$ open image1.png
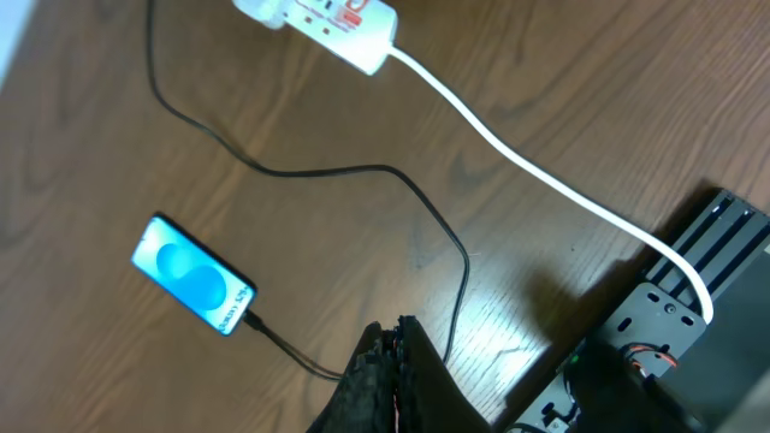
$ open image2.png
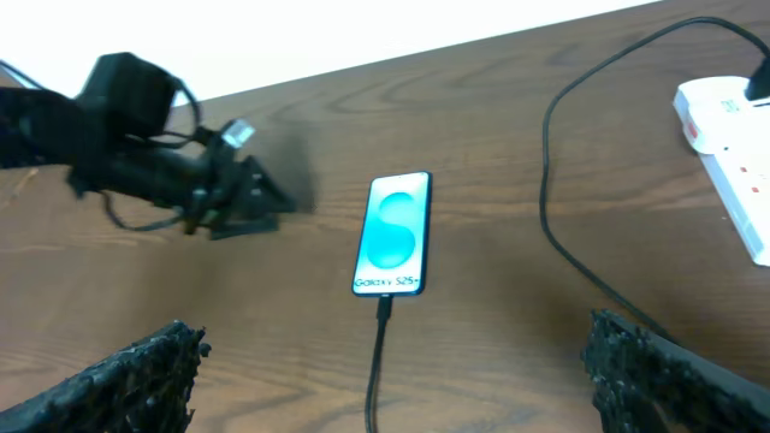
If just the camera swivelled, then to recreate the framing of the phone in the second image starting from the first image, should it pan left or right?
left

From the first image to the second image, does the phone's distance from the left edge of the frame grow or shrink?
grow

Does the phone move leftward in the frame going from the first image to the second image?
no

